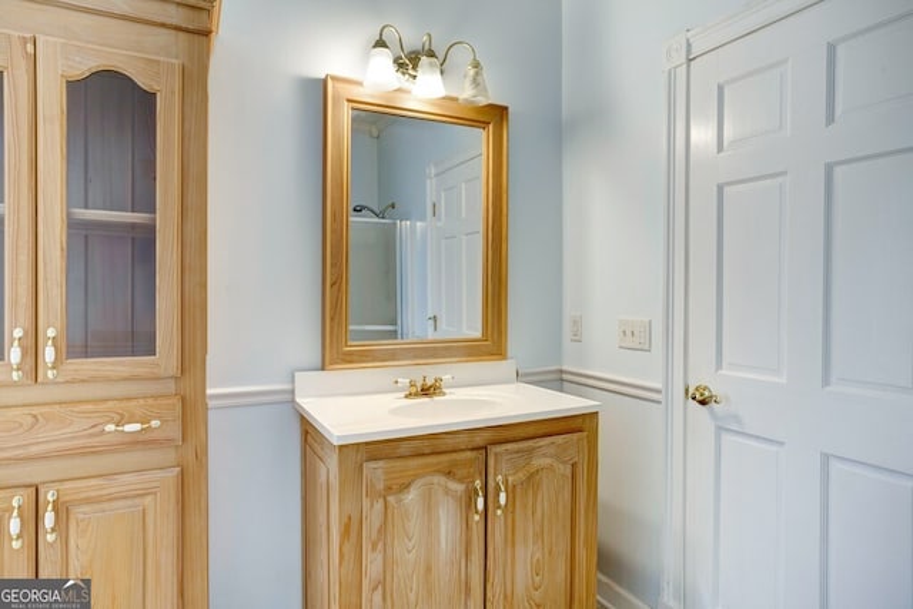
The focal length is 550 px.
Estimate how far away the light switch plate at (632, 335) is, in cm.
192.4
